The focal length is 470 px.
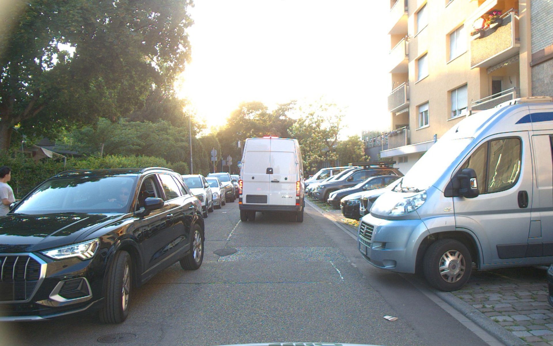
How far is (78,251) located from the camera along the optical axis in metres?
4.39

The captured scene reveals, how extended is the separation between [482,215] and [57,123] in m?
19.4

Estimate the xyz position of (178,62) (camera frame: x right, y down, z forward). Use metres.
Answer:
(-4.11, -4.09, 18.58)

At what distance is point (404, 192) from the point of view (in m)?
6.96

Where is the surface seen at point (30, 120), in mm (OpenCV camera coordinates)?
(-9118, -1707, 16910)

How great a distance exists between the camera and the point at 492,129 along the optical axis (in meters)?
6.28

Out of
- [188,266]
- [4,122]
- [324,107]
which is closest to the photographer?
[188,266]

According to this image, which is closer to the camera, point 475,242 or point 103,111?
point 475,242

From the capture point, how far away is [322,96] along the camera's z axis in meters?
68.2

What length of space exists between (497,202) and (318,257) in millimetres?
3631

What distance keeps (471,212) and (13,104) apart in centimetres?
1529

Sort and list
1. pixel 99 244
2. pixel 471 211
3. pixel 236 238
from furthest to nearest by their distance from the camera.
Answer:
pixel 236 238, pixel 471 211, pixel 99 244

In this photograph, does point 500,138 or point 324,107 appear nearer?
point 500,138

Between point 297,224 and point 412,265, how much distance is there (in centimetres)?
828

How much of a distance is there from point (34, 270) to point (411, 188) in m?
5.07

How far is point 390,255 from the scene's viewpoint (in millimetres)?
6282

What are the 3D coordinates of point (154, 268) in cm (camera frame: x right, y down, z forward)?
(-151, 112, 556)

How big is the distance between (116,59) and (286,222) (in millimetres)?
7623

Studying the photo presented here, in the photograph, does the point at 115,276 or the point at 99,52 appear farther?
the point at 99,52

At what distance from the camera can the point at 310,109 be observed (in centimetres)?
6906

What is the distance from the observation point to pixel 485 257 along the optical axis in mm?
6172

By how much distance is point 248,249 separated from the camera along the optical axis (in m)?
9.61

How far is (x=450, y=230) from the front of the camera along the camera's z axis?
616 cm
